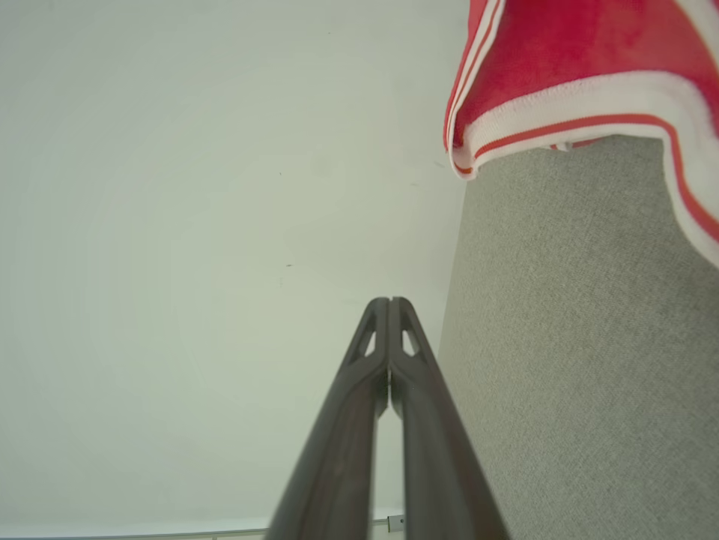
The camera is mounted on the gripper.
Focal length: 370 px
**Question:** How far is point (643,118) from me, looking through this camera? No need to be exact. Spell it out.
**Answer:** eleven centimetres

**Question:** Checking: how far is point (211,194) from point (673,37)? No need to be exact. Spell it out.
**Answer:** fifty-nine centimetres

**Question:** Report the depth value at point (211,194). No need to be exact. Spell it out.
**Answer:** fifty-eight centimetres

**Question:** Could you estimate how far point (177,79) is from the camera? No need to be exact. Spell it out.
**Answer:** fifty centimetres

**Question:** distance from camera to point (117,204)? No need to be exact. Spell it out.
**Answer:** fifty-nine centimetres

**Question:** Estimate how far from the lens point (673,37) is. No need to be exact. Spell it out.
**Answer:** nine centimetres

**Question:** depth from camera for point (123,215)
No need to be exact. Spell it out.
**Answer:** sixty centimetres

